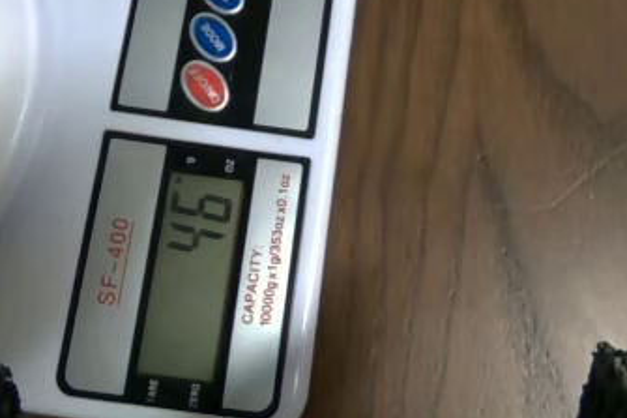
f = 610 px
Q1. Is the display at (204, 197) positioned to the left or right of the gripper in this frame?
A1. left

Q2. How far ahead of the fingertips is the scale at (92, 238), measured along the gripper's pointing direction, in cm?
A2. 6.4 centimeters

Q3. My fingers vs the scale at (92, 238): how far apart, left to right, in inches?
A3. left 2.1 inches

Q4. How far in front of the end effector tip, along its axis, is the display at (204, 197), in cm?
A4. 7.2 centimeters

